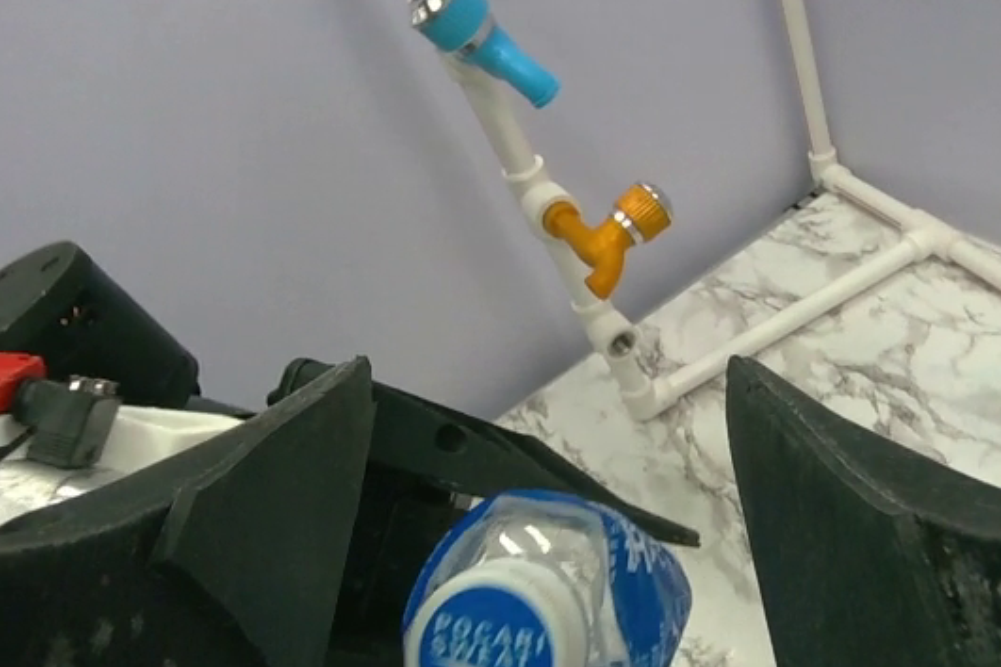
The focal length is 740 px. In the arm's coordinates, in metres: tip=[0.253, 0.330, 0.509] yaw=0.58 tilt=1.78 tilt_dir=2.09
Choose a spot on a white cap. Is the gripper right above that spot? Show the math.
White cap: at (500, 637)
Spot straight below the gripper: (616, 514)
Error right in the image: about -0.012 m
Error up in the image: about -0.045 m
Image right, in the arm's axes = (cos(yaw), sin(yaw)) = (cos(0.58), sin(0.58)) = (0.836, 0.548)
Image up, in the arm's axes = (-sin(yaw), cos(yaw)) = (-0.548, 0.836)
Move = error right * image right + error up * image up = -0.012 * (0.836, 0.548) + (-0.045) * (-0.548, 0.836) = (0.015, -0.044) m
New position = tip + move = (0.253, 0.330) + (0.015, -0.044) = (0.268, 0.286) m
Distance to move = sqrt(0.015^2 + (-0.044)^2) = 0.046 m
Lined up (within 0.02 m)? 0.046 >= 0.02, so no
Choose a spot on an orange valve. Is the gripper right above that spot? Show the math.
Orange valve: at (641, 213)
Spot straight below the gripper: (616, 514)
Error right in the image: about -0.005 m, after correcting for the viewing angle (in raw pixels, the point is right of the landing spot)
Error up in the image: about 0.323 m
Image right, in the arm's axes = (cos(yaw), sin(yaw)) = (cos(0.58), sin(0.58)) = (0.836, 0.548)
Image up, in the arm's axes = (-sin(yaw), cos(yaw)) = (-0.548, 0.836)
Move = error right * image right + error up * image up = -0.005 * (0.836, 0.548) + 0.323 * (-0.548, 0.836) = (-0.181, 0.267) m
New position = tip + move = (0.253, 0.330) + (-0.181, 0.267) = (0.072, 0.597) m
Distance to move = sqrt((-0.181)^2 + 0.267^2) = 0.323 m
Lined up (within 0.02 m)? 0.323 >= 0.02, so no
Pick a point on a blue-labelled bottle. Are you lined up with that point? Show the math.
Blue-labelled bottle: at (545, 613)
Spot straight below the gripper: (616, 514)
Error right in the image: about -0.004 m
Error up in the image: about -0.042 m
Image right, in the arm's axes = (cos(yaw), sin(yaw)) = (cos(0.58), sin(0.58)) = (0.836, 0.548)
Image up, in the arm's axes = (-sin(yaw), cos(yaw)) = (-0.548, 0.836)
Move = error right * image right + error up * image up = -0.004 * (0.836, 0.548) + (-0.042) * (-0.548, 0.836) = (0.020, -0.037) m
New position = tip + move = (0.253, 0.330) + (0.020, -0.037) = (0.273, 0.293) m
Distance to move = sqrt(0.020^2 + (-0.037)^2) = 0.042 m
Lined up (within 0.02 m)? 0.042 >= 0.02, so no
